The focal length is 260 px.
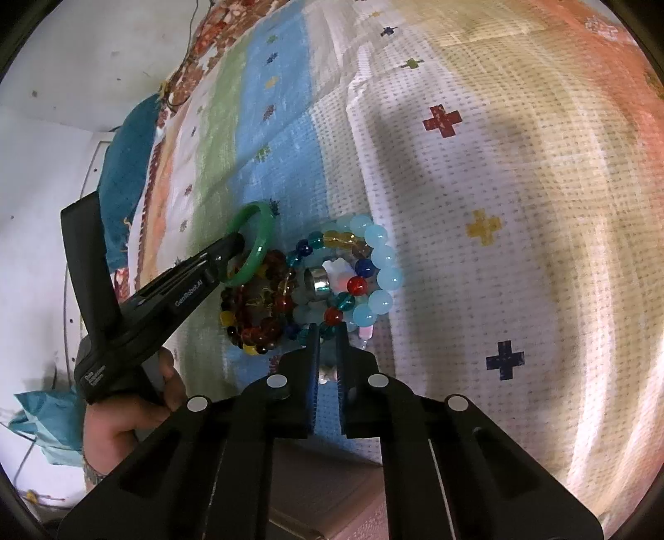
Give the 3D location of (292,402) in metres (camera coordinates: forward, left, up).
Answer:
(0.067, 0.011, -0.038)

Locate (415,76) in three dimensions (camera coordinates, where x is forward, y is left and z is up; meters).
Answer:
(0.116, -0.052, 0.119)

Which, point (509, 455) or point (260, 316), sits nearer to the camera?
point (509, 455)

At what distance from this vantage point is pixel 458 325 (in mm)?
98

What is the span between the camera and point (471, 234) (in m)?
0.098

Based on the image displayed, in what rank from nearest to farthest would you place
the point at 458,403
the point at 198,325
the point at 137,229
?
the point at 458,403 < the point at 198,325 < the point at 137,229

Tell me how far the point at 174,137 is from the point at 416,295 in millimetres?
626

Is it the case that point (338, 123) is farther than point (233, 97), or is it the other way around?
point (233, 97)

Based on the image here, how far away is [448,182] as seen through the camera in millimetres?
105

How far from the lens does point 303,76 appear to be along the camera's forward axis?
18.7cm

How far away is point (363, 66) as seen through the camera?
0.466ft

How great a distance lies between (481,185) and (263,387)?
11.8 cm

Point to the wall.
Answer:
(62, 62)

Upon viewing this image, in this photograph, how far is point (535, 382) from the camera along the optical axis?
7.2 cm

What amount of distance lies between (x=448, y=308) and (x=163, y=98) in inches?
39.25

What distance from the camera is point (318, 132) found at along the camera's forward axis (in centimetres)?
16.3

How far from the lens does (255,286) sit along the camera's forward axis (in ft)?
0.622

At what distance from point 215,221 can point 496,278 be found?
255 mm

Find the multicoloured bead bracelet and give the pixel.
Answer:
(332, 318)
